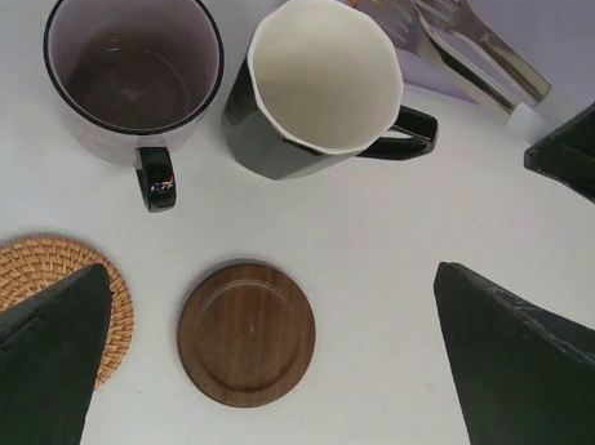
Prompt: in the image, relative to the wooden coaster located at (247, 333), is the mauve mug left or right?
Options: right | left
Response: left

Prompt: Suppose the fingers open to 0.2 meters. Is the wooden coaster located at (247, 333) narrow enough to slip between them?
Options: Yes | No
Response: Yes

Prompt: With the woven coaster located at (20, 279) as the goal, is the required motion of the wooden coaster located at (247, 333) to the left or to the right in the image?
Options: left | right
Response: left

